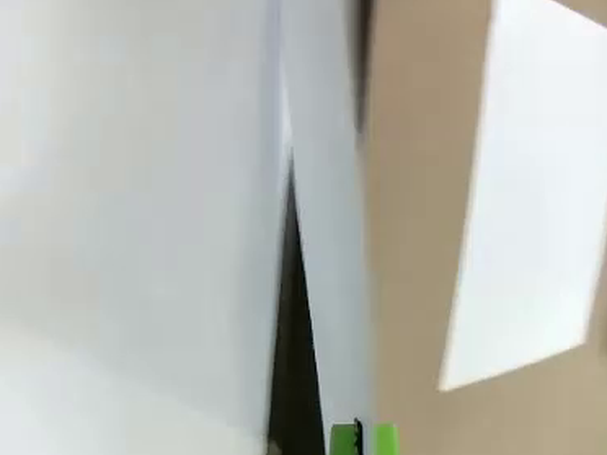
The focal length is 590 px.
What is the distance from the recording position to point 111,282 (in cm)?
25.1

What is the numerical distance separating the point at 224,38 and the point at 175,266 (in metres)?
0.106

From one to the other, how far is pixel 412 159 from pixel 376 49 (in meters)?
0.070

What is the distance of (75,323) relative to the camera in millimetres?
244

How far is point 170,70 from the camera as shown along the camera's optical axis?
246mm

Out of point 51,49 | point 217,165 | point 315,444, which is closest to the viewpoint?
point 51,49

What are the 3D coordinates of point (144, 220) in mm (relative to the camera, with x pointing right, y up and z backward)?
(-70, 4, -254)

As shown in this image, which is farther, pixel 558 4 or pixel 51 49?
pixel 558 4

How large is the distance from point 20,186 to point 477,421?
39.1cm

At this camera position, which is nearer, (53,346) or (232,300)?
(53,346)

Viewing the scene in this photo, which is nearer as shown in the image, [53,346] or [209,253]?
[53,346]

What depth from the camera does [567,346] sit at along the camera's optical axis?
1.694 ft

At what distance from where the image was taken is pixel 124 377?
0.263 metres

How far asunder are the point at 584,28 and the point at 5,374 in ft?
1.530

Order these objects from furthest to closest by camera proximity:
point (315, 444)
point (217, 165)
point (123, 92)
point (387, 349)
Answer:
1. point (387, 349)
2. point (315, 444)
3. point (217, 165)
4. point (123, 92)

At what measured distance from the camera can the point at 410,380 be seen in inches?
15.35

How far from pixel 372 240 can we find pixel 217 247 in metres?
0.103

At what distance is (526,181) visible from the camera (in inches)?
16.37

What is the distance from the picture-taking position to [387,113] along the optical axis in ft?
1.073

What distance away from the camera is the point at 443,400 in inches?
16.43

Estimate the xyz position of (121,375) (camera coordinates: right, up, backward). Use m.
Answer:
(-0.086, -0.068, -0.262)

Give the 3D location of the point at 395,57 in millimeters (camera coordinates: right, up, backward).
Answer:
(51, 96, -322)

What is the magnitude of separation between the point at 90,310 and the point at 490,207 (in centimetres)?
27.4
